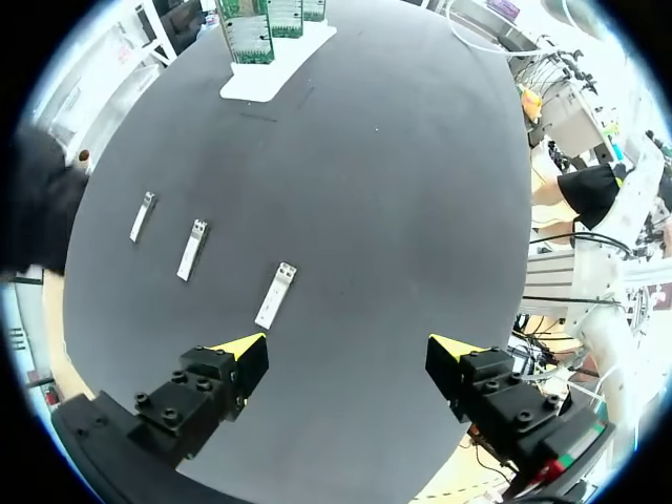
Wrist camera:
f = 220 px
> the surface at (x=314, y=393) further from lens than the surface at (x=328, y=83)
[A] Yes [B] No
B
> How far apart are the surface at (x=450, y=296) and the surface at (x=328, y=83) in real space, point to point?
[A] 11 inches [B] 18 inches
A
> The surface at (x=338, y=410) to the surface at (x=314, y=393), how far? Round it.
1 inch.
